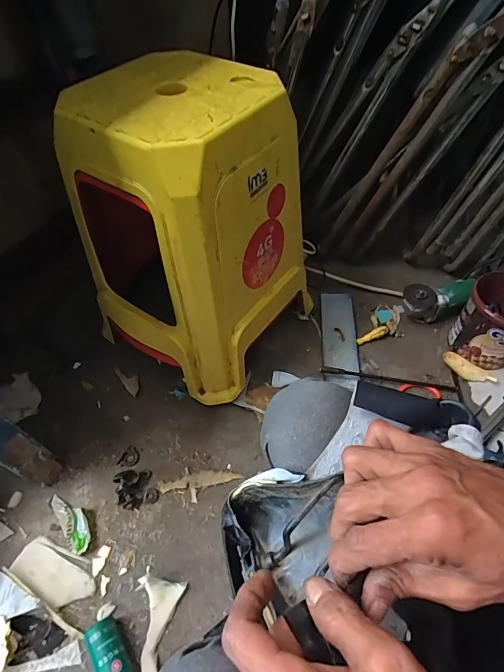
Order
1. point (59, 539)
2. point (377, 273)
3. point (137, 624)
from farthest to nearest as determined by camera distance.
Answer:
1. point (377, 273)
2. point (59, 539)
3. point (137, 624)

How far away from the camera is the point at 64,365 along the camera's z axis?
0.820m

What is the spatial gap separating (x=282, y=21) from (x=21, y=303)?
0.741 metres

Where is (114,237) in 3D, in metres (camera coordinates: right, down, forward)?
(-0.218, -0.155, 0.605)

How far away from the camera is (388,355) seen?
84.1 centimetres

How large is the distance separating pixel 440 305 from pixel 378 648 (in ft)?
2.578

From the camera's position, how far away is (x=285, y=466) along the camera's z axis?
33.0cm

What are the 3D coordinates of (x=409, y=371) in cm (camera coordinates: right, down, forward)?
(33.5, 7.6, 81.4)

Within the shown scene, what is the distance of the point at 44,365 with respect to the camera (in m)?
0.816

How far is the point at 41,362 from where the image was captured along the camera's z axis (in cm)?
81.9

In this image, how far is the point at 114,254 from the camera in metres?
0.635

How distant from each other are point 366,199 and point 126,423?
2.329 ft

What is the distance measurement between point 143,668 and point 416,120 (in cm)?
97.5

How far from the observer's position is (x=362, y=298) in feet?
3.070

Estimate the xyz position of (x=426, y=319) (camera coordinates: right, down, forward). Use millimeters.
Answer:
(400, -39, 877)

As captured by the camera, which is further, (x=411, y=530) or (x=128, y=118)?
(x=128, y=118)

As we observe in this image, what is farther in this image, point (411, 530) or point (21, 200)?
point (21, 200)

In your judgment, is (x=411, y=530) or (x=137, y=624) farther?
(x=137, y=624)

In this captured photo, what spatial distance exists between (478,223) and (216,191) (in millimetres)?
681

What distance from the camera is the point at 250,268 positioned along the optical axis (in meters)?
0.618

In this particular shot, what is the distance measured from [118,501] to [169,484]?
8.7 centimetres

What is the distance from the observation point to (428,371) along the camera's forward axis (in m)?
0.813

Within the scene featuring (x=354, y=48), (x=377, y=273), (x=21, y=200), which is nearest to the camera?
(x=354, y=48)
